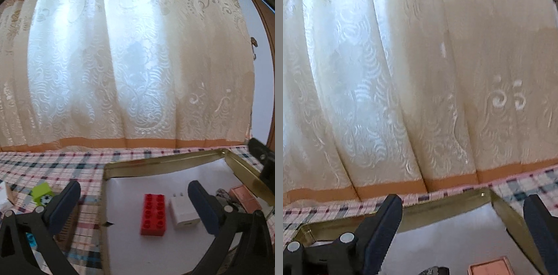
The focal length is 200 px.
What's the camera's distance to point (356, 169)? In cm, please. Roughly 38.7 centimeters
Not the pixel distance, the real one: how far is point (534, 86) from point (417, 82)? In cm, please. Roughly 20.5 centimeters
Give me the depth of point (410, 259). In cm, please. Roughly 21.3 centimeters
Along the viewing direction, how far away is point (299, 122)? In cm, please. Roughly 35.3 centimeters
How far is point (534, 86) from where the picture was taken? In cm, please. Roughly 30.9 centimeters
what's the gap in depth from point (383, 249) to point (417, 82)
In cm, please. Roughly 25.9 centimeters
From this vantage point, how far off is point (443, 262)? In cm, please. Roughly 19.9 centimeters
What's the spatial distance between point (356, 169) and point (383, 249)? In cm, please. Roughly 32.9 centimeters
